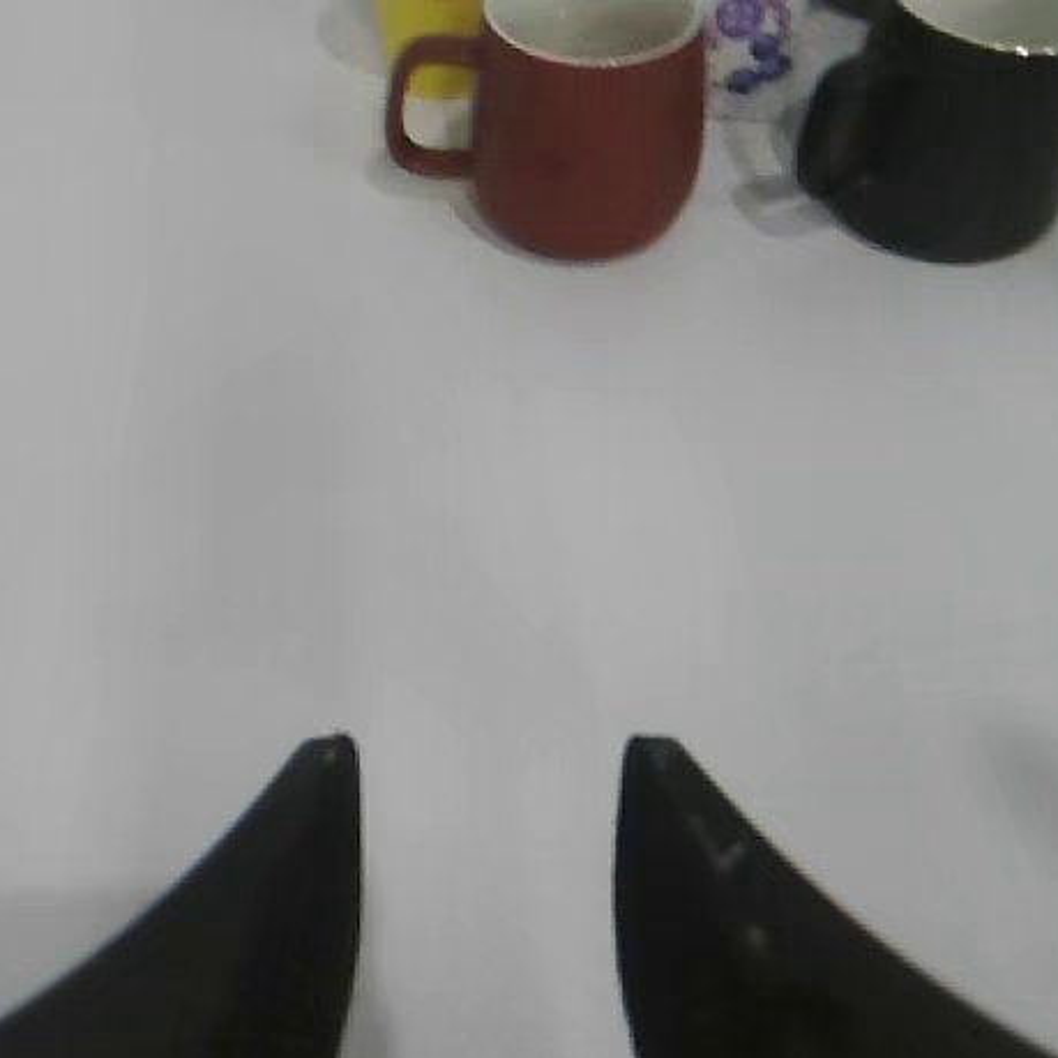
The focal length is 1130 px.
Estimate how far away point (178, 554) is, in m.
0.35
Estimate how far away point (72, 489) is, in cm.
37.0
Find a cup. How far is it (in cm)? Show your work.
Pixel: (582, 162)
Edges: (386, 130), (704, 130)
Size in pixels = 704 − 386 = 318 px
True size ≈ 12.3 cm
Depth = focal length × true size / size in pixels = 1130 × 12.3 / 318 = 43.7 cm
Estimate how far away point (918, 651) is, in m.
0.33
